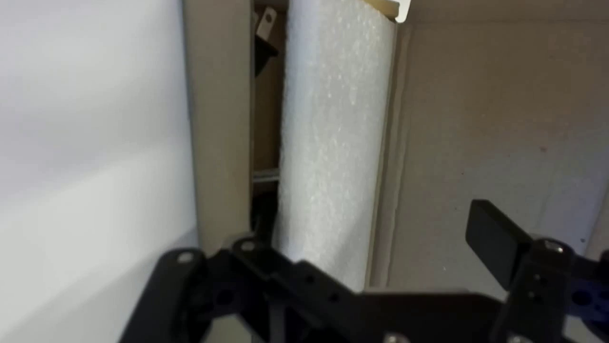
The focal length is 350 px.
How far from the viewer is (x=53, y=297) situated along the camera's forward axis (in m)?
0.130

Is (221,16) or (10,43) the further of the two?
(221,16)

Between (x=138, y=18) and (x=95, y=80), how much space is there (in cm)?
2.9

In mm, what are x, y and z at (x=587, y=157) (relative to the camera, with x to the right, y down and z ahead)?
(151, -8, 187)

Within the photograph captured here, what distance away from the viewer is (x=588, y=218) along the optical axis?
19.3 centimetres

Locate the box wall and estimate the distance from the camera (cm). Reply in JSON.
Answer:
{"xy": [219, 124], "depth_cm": 15.1}

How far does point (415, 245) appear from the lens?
241mm

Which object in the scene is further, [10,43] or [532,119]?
[532,119]

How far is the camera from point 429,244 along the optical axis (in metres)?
0.236

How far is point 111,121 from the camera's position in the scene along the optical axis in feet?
0.434

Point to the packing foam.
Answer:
(332, 137)

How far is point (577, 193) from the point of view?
0.631 feet

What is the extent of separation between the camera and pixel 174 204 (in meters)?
0.167

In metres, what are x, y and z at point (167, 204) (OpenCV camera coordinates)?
(-0.065, 0.015, 0.163)

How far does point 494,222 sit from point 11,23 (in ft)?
0.574

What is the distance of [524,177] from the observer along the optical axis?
201 mm

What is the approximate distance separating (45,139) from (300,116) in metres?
0.088

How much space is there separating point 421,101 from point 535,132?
0.210 feet

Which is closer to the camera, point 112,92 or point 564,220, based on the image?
point 112,92
